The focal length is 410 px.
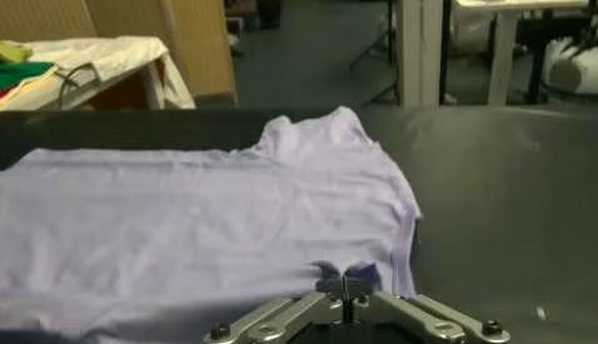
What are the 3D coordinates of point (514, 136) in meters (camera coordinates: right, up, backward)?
(0.282, 0.046, -0.522)

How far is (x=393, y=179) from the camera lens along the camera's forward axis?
1.429 feet

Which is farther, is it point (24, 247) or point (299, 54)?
point (299, 54)

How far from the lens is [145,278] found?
0.341 meters

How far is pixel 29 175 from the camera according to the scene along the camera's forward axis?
539 mm

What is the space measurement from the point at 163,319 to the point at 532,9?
1302 millimetres

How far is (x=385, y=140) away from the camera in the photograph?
0.552 meters

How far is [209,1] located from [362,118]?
7.336ft

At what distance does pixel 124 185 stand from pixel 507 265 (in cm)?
42.1

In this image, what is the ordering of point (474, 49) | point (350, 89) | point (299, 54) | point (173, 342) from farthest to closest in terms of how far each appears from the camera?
1. point (299, 54)
2. point (474, 49)
3. point (350, 89)
4. point (173, 342)

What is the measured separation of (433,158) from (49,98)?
2.775ft

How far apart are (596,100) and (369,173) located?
262.5 cm

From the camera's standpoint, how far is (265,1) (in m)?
4.937

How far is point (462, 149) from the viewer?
51.0 cm

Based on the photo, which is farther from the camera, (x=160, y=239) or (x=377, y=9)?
(x=377, y=9)

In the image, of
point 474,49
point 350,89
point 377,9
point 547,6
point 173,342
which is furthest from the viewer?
point 377,9

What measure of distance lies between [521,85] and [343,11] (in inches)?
121.77

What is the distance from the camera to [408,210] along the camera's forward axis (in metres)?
0.383

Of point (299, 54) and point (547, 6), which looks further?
point (299, 54)

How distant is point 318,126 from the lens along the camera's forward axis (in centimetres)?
58.6

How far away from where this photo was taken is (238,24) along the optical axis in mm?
4924

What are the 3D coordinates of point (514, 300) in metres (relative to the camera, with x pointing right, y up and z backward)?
(0.168, -0.100, -0.306)

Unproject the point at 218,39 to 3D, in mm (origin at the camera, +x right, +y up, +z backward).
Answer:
(-508, 838, -2668)
